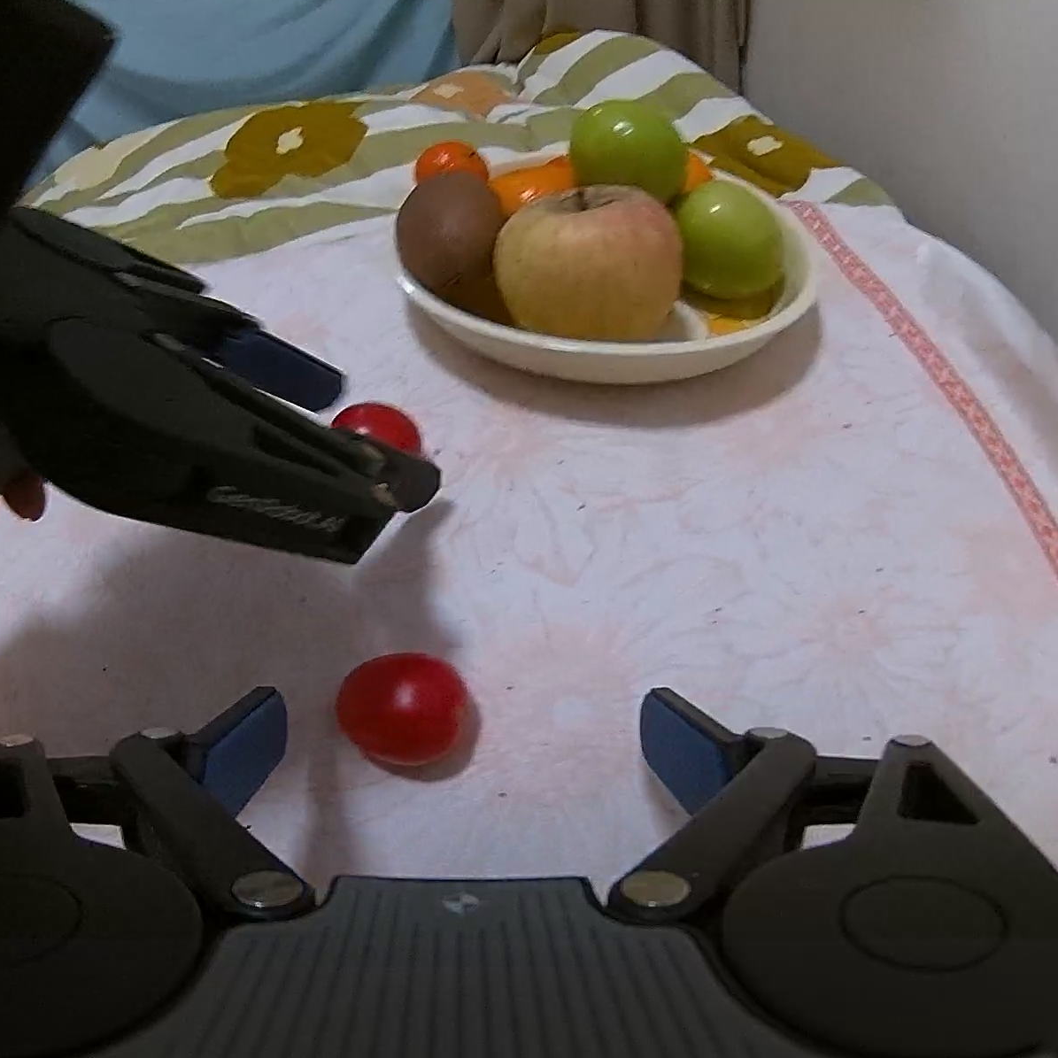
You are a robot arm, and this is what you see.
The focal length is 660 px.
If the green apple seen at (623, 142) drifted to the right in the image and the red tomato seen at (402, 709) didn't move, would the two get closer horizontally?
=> No
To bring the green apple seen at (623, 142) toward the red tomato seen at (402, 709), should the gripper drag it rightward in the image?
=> No
